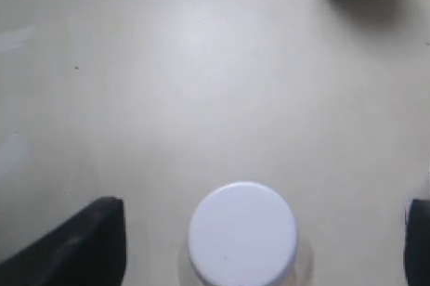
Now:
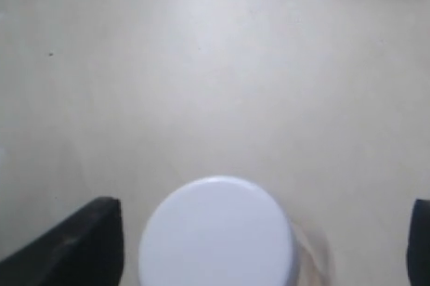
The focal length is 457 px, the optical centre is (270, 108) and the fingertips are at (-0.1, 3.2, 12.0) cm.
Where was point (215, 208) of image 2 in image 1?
[244, 204]
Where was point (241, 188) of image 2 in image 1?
[262, 191]
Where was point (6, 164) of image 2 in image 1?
[26, 161]
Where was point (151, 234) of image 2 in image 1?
[199, 218]
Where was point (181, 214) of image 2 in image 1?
[220, 207]
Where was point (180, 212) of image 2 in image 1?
[219, 205]
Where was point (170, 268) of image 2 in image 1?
[211, 242]
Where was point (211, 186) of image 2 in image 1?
[241, 188]
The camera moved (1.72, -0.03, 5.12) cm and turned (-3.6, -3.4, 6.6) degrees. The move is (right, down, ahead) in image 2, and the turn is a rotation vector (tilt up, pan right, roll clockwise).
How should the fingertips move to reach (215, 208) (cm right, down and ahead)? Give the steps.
In image 1: (244, 204)
Lens distortion: small
With the camera's turn undone = (244, 204) rotated by (3.6, 3.4, -6.6) degrees = (281, 175)
Disparity in x = 281 − 215 = 66 px
Pixels from centre = 281 − 270 = 11 px
Depth = (focal length × move right − pixels from centre × move ahead) ÷ disparity = (457 × 1.72 − 11 × 5.12) ÷ 66 = (786.04 − 56.32) ÷ 66 = 729.72 ÷ 66 = 11.1 cm
Right of the camera = (x − centre x) × depth ÷ focal length = (215 − 270) × 11.1 ÷ 457 = -1.3 cm
Down from the camera = (y − centre y) × depth ÷ focal length = (208 − 108) × 11.1 ÷ 457 = 2.4 cm
Offset = (right, down, depth) − fingertips = (-1.3, 2.4, 11.1) − (-0.1, 3.2, 12.0) = (-1.2, -0.8, -0.9) cm
Between the fingers? maybe
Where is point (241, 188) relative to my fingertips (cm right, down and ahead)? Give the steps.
In image 1: (262, 191)
Lens distortion: small
With the camera's turn undone = (262, 191) rotated by (3.6, 3.4, -6.6) degrees = (297, 161)
Disparity in x = 297 − 241 = 56 px
Pixels from centre = 297 − 270 = 27 px
Depth = (focal length × move right − pixels from centre × move ahead) ÷ disparity = (457 × 1.72 − 27 × 5.12) ÷ 56 = (786.04 − 138.24) ÷ 56 = 647.8 ÷ 56 = 11.6 cm
Right of the camera = (x − centre x) × depth ÷ focal length = (241 − 270) × 11.6 ÷ 457 = -0.7 cm
Down from the camera = (y − centre y) × depth ÷ focal length = (188 − 108) × 11.6 ÷ 457 = 2.0 cm
Offset = (right, down, depth) − fingertips = (-0.7, 2.0, 11.6) − (-0.1, 3.2, 12.0) = (-0.6, -1.2, -0.4) cm
Between the fingers? maybe
